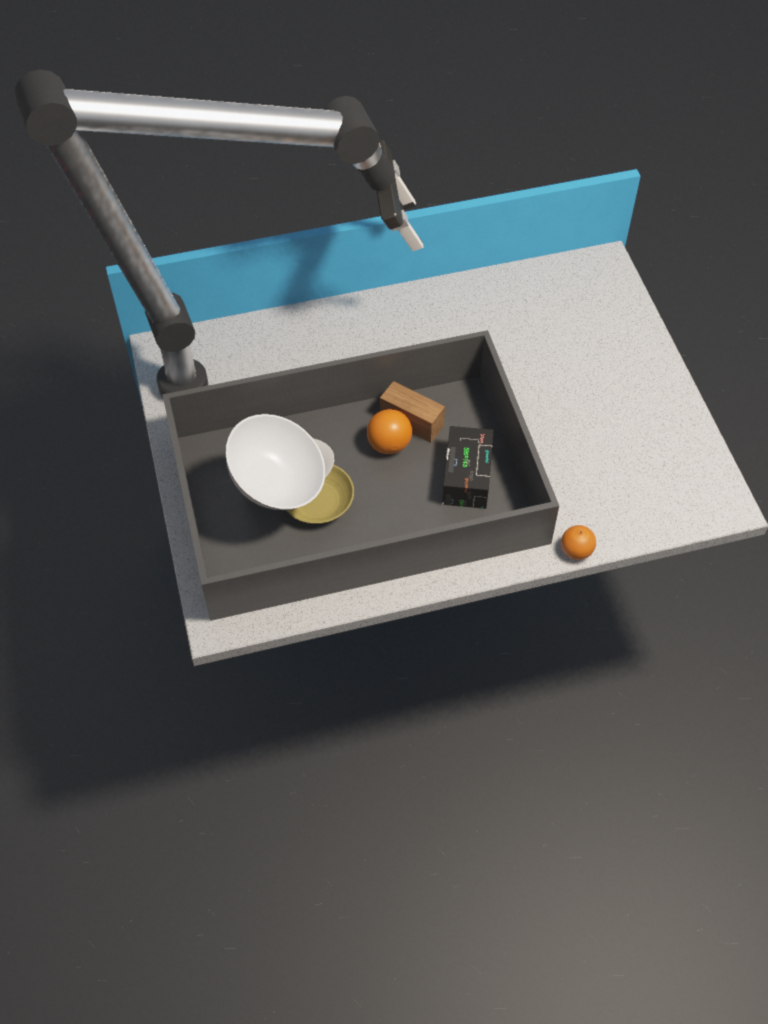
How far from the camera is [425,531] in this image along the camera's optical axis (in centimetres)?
202.8

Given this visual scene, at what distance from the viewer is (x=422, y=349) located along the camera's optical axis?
7.386 feet

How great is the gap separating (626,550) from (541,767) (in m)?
0.71

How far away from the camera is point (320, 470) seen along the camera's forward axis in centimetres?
211.3

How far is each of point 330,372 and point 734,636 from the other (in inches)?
47.54

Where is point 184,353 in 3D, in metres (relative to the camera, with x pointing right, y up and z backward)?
(-0.360, 0.286, -2.241)

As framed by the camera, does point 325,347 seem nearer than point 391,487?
No

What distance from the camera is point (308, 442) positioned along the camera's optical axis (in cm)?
212.9

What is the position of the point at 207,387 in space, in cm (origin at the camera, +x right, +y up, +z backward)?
(-31.2, 22.0, -219.6)

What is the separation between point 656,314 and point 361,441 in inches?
25.95

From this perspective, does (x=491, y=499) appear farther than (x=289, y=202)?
No

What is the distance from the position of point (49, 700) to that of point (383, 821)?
2.595ft

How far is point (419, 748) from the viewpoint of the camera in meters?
2.69

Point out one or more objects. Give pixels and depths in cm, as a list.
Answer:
- box (468,467): 216.9 cm

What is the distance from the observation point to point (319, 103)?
3877 mm

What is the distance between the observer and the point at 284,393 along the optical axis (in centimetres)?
225.3

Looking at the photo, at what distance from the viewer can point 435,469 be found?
2240mm

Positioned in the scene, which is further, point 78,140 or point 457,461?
point 457,461
